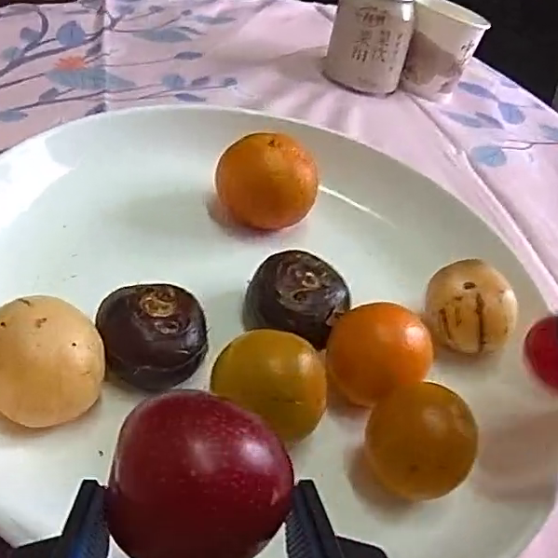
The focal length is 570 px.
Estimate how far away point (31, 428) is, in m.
0.179
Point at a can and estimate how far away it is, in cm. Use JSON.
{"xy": [377, 14], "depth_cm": 37.2}
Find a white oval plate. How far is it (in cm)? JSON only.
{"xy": [98, 203], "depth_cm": 25.5}
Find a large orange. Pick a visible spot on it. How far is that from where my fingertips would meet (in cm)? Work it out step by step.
Where the fingertips would meet: at (194, 506), depth ≈ 13.1 cm
Large orange: at (263, 173), depth ≈ 24.0 cm
Ahead = object depth - fingertip depth = 24.0 - 13.1 = 10.9 cm
Right of the fingertips ≈ 2.9 cm
Down from the fingertips ≈ -11.4 cm
Total distance = √(ahead² + right² + down²) = √(10.9² + 2.9² + (-11.4)²) = 16.0 cm
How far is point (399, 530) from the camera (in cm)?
17.3
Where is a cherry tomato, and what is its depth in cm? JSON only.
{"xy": [548, 359], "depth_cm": 16.1}
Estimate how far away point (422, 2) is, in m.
0.399
